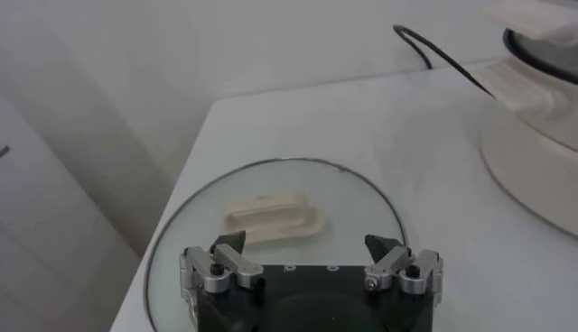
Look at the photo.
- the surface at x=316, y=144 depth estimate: 0.469 m
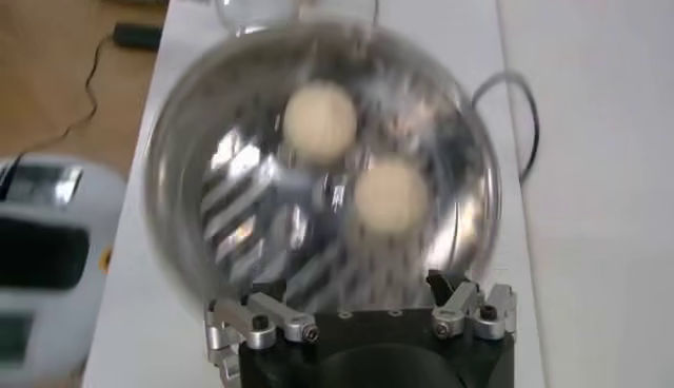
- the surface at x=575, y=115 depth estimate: 0.641 m
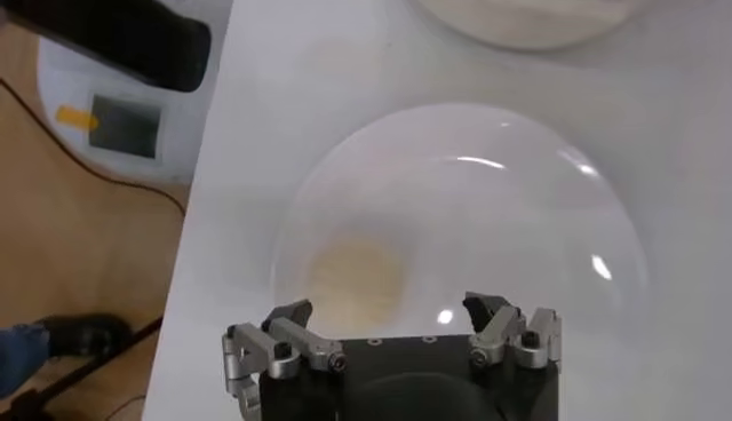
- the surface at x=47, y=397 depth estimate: 1.004 m
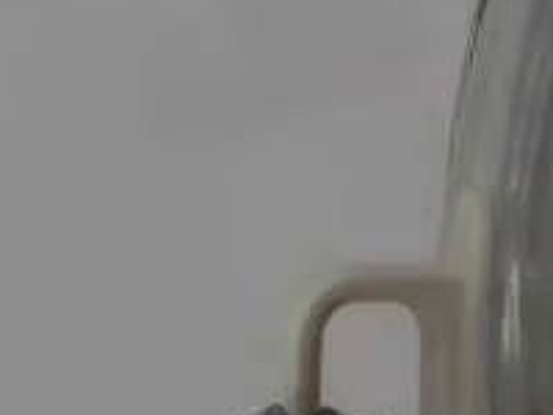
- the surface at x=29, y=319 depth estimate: 0.528 m
